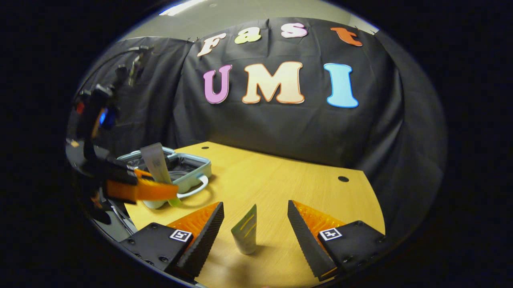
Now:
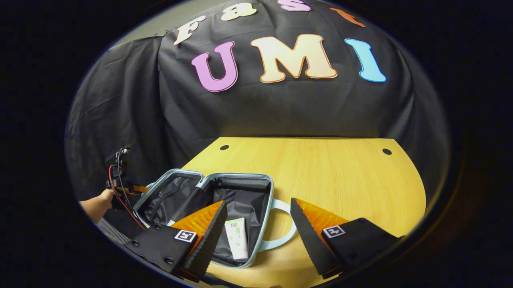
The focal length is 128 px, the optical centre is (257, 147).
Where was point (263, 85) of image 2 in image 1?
[243, 104]
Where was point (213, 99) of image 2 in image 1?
[209, 109]
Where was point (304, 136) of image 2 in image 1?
[267, 152]
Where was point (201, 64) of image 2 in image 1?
[208, 79]
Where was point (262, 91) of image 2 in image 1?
[241, 109]
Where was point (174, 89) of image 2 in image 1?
[186, 93]
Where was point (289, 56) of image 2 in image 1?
[267, 82]
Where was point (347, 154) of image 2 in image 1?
[294, 171]
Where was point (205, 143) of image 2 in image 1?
[195, 143]
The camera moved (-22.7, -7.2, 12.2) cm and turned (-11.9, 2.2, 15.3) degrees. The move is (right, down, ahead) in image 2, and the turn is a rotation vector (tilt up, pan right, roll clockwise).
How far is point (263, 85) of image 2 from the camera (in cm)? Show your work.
In image 1: (243, 104)
Lens distortion: too large to triangulate
Depth ≈ 52.2 cm
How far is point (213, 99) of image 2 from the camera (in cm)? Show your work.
In image 1: (209, 109)
Lens distortion: too large to triangulate
Depth ≈ 62.1 cm
